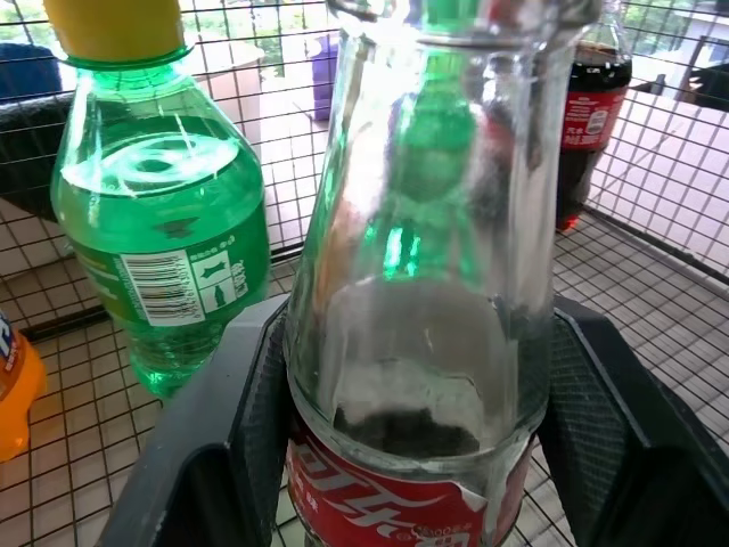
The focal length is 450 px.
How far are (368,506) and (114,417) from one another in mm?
168

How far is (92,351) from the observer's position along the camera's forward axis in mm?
222

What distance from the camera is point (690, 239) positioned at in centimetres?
29.4

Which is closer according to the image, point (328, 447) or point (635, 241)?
point (328, 447)

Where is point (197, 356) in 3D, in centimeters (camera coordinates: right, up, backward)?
(-6.0, -3.0, -16.3)

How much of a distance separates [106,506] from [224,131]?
144 mm

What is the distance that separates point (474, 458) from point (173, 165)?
0.111m

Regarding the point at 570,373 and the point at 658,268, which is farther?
the point at 658,268

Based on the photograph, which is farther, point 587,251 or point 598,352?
point 587,251

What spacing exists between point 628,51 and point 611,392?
9.95 inches

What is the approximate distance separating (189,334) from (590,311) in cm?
12.5

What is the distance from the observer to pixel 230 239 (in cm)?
13.9

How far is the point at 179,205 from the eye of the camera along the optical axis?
12.8 cm

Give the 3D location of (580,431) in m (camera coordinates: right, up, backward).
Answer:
(0.033, -0.023, -0.067)

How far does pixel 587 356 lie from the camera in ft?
0.221

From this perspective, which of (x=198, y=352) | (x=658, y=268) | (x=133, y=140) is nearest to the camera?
(x=133, y=140)

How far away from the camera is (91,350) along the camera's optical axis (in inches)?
8.75

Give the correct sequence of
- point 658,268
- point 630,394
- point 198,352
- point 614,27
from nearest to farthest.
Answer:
1. point 630,394
2. point 198,352
3. point 614,27
4. point 658,268

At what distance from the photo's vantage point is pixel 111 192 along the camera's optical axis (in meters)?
0.126

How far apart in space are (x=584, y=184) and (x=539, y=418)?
0.801 feet

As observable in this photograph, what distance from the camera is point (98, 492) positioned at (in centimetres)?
17.0

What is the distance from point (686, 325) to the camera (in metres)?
0.248

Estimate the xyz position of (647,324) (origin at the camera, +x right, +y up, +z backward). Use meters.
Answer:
(0.159, -0.028, -0.249)
